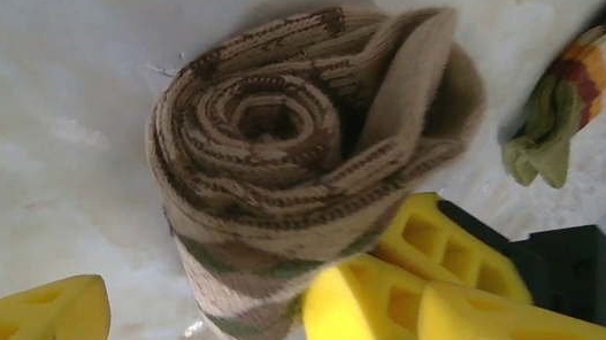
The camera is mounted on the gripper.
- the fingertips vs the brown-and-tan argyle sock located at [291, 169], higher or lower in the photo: Lower
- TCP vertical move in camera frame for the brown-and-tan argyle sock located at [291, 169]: Up
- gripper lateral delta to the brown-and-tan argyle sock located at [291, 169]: Right by 0.5 centimeters
